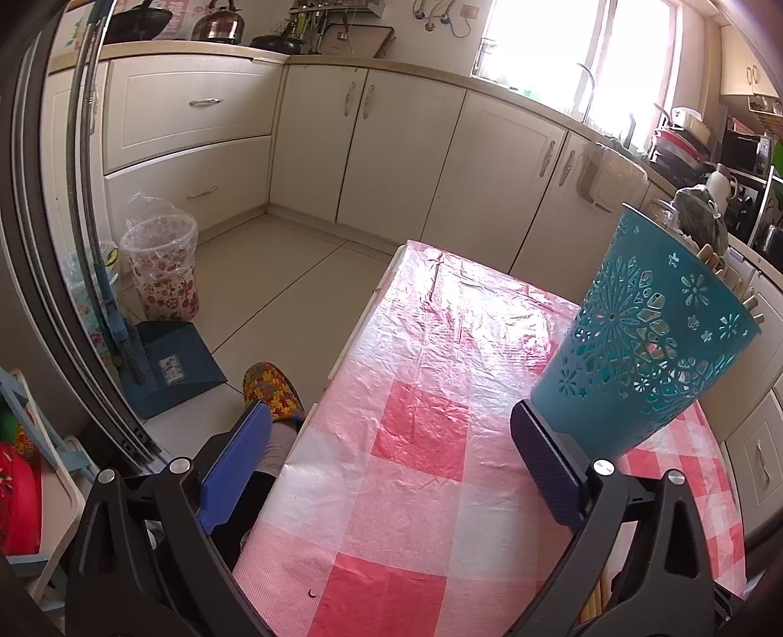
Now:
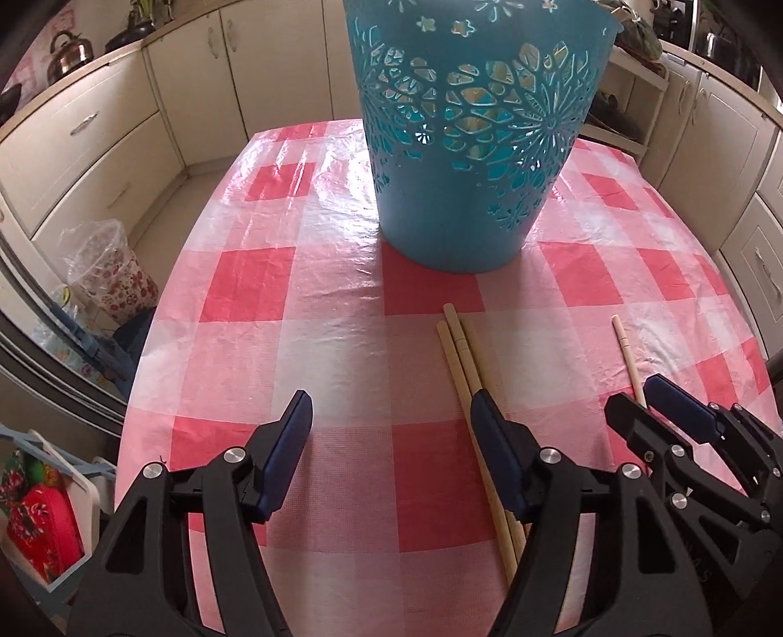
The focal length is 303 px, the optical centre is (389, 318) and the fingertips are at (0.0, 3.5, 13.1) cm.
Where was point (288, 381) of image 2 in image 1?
[465, 541]
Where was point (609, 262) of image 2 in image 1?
[662, 467]
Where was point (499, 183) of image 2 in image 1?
[653, 424]
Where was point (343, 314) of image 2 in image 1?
[509, 489]
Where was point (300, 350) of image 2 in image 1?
[476, 514]
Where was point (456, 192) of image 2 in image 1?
[625, 425]
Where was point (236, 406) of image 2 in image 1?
[414, 556]
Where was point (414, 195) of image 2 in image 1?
[597, 416]
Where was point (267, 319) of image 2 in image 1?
[447, 477]
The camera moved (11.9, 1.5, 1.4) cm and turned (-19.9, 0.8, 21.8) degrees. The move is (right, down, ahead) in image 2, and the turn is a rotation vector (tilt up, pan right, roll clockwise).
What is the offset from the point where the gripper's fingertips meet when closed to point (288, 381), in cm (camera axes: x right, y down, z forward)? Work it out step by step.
Match in image 1: (465, 541)
Lens distortion: too large to triangulate
Depth ≈ 13.8 cm
Right of the camera ≈ -4.9 cm
Down from the camera ≈ 3.1 cm
Offset = (right, down, depth) - fingertips = (-4.9, 3.1, 13.8) - (0.0, 3.5, 13.1) = (-4.9, -0.4, 0.7) cm
Between the fingers? maybe
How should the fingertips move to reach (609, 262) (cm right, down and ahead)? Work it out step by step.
Match in image 1: (662, 467)
Lens distortion: too large to triangulate
Depth ≈ 18.5 cm
Right of the camera ≈ 16.9 cm
Down from the camera ≈ -4.3 cm
Offset = (right, down, depth) - fingertips = (16.9, -4.3, 18.5) - (0.0, 3.5, 13.1) = (16.9, -7.8, 5.4) cm
Between the fingers? no
